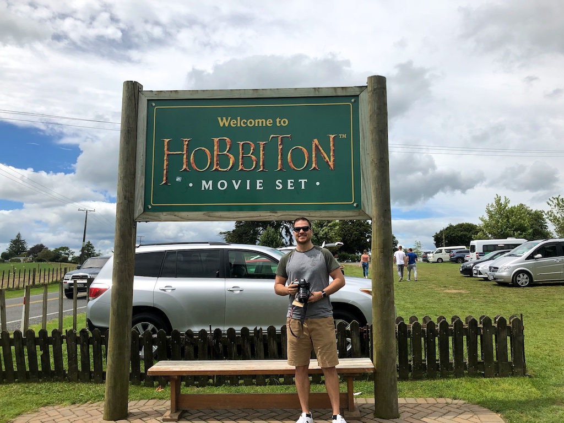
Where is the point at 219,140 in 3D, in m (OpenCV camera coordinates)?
(-0.67, -0.77, 4.55)

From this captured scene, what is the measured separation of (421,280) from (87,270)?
15.7 m

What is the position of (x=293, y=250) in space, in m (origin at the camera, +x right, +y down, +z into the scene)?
(0.11, 0.36, 3.96)

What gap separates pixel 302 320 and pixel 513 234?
62.2 meters

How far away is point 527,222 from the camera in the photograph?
5734 cm

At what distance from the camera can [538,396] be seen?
15.1ft

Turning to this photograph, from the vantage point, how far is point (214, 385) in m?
5.19

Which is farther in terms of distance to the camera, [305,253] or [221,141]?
[221,141]

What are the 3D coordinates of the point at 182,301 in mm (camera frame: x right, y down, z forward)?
(-1422, 1288, 6062)

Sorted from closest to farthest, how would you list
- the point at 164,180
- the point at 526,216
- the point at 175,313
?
1. the point at 164,180
2. the point at 175,313
3. the point at 526,216

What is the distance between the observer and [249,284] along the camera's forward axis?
242 inches

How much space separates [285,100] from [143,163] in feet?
5.43

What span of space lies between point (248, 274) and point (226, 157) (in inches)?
94.5

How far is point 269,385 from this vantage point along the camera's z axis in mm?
5148

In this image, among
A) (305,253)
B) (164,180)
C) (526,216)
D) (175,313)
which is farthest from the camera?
(526,216)

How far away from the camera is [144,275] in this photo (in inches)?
252

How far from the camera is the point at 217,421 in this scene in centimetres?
403

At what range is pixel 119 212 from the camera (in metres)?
4.38

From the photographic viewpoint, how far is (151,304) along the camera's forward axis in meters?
6.05

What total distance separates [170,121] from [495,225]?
6286 centimetres

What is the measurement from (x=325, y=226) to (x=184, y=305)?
5106cm

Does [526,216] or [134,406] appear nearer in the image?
[134,406]

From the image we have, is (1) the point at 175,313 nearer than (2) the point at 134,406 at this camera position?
No
